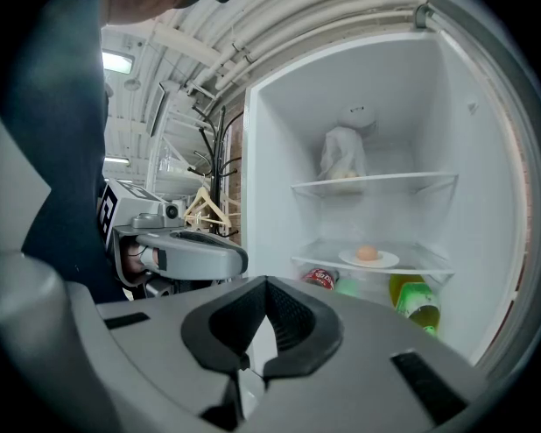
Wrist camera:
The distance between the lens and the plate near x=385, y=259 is 254 millimetres.
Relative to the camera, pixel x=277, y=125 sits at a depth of 317 millimetres.
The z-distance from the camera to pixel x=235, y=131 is 1175 millimetres.
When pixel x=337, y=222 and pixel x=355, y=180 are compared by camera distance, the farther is pixel x=337, y=222.
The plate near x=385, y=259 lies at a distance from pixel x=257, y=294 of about 334 millimetres.
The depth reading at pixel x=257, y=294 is 95 millimetres.
